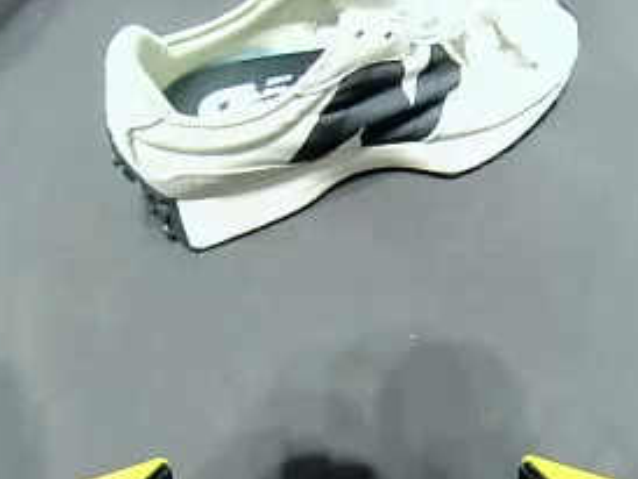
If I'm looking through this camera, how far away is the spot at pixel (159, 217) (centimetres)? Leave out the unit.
28.7

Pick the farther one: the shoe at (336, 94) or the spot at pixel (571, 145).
spot at pixel (571, 145)

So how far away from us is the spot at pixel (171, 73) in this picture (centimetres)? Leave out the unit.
24.8

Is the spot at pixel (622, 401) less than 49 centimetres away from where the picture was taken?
yes

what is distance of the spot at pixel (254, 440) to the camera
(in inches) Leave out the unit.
9.0

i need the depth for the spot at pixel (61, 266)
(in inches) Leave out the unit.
11.2

